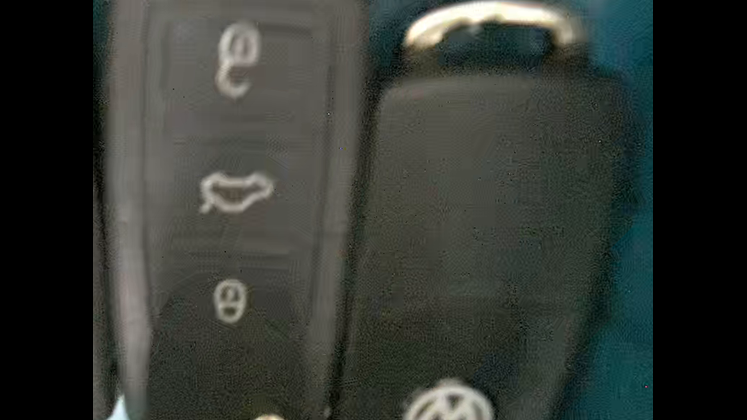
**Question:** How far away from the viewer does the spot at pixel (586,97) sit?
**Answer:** Maybe 6.7cm.

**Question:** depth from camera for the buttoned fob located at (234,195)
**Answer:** Maybe 5.7cm.

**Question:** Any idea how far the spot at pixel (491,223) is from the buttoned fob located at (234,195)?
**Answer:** Best guess: 3.2cm.

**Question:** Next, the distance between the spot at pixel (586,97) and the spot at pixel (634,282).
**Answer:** Just about 2.3cm.

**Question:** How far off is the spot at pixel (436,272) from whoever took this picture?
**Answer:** Roughly 6.7cm.

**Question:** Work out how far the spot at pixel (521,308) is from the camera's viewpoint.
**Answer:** Approximately 7.0cm.

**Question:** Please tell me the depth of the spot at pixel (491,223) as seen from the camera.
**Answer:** It's 6.7cm away.

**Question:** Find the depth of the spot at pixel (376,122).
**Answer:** Approximately 6.3cm.

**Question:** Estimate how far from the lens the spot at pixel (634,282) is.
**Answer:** 7.2cm.

